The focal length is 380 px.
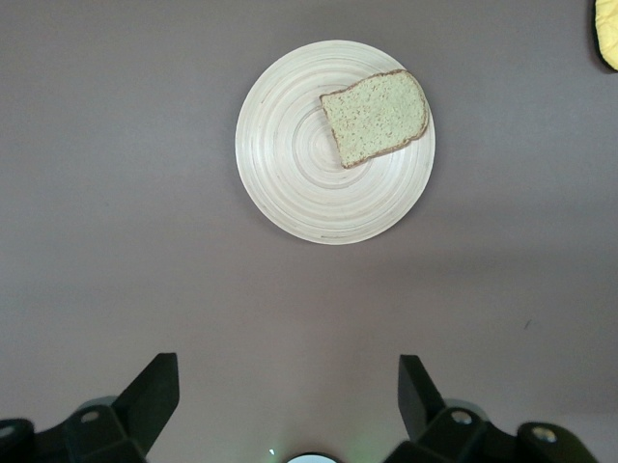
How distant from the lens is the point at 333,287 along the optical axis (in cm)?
64.7

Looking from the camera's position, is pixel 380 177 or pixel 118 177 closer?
pixel 380 177

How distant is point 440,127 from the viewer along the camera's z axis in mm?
595

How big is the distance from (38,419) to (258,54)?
0.795 m

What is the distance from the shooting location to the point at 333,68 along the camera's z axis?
22.25 inches

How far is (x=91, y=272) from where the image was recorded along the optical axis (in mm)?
663

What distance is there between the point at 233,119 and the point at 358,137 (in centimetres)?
20.8

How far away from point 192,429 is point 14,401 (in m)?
0.349

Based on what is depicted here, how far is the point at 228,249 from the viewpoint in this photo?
2.114 feet

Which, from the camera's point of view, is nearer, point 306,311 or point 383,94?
point 383,94

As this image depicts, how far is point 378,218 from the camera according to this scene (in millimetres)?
591

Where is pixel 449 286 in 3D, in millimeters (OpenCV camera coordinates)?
(233, 87, 634)

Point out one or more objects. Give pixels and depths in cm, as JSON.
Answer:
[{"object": "plate", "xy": [291, 164], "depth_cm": 60.3}, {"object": "bread", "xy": [377, 116], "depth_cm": 55.5}]

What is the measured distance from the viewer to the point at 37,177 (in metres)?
0.638

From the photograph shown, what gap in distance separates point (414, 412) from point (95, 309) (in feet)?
2.296

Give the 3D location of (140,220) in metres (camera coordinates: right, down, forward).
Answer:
(-0.295, -0.026, 0.642)

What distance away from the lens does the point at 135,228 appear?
0.645m

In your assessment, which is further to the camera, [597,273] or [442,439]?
[597,273]
